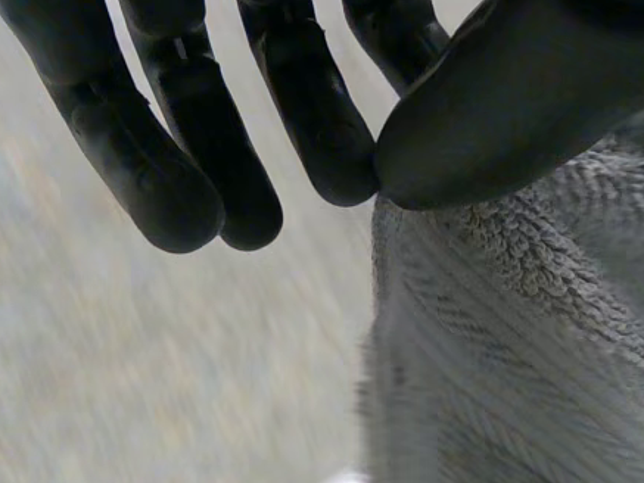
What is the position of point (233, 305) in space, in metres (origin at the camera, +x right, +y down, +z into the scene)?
(-0.099, 0.072, 0.653)

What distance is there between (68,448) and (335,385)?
11.46 inches

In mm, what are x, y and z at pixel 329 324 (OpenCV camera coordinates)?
(9, 97, 670)

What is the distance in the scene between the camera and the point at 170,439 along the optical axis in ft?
2.058

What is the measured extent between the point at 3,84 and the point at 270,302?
367 millimetres

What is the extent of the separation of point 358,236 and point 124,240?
0.263 m

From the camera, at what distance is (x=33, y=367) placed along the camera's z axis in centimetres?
61.2

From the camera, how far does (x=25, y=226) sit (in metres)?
0.621

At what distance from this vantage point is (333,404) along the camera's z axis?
66.1 cm

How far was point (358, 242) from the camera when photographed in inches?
27.01

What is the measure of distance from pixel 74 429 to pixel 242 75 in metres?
0.430

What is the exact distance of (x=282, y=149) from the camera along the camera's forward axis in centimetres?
67.8

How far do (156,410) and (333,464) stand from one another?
0.677 ft

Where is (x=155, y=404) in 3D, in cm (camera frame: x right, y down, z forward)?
(-18.0, 17.6, 62.8)

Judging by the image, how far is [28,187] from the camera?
62.4cm

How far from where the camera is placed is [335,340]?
0.669 m

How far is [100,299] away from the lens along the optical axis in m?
0.629

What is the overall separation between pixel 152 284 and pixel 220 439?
0.186 meters
